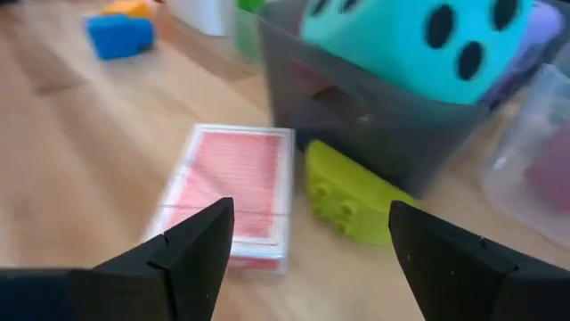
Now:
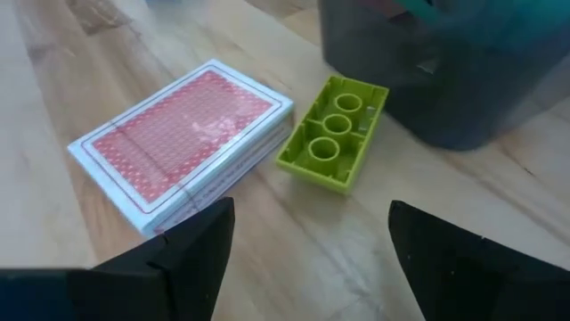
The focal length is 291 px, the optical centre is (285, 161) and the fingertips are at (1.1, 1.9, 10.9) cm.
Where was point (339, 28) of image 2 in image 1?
[284, 106]
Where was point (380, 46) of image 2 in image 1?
[314, 121]
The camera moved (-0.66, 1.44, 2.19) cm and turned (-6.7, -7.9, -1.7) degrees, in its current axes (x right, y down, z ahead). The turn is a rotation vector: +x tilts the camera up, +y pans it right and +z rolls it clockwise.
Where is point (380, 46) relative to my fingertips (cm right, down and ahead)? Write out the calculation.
Same point in image 1: (314, 121)
Lens distortion: small
Without the rotation = (314, 121) rotated by (6.7, 7.9, 1.7) degrees = (358, 86)
Disparity in y = 86 - 46 = 40 px
Pixels from centre = 86 - 161 = -75 px
Depth = (focal length × move down - pixels from centre × move ahead) / disparity = (291 × 1.44 - (-75) × 2.19) / 40 = (419.04 - (-164.25)) / 40 = 583.29 / 40 = 14.6 cm
Right of the camera = (x - centre x) × depth / focal length = (380 - 285) × 14.6 / 291 = 4.8 cm
Down from the camera = (y - centre y) × depth / focal length = (46 - 161) × 14.6 / 291 = -5.8 cm
From the fingertips = (right, down, depth) - fingertips = (4.8, -5.8, 14.6) - (1.1, 1.9, 10.9) = (3.7, -7.7, 3.7) cm
Is that point where the fingertips would close? no
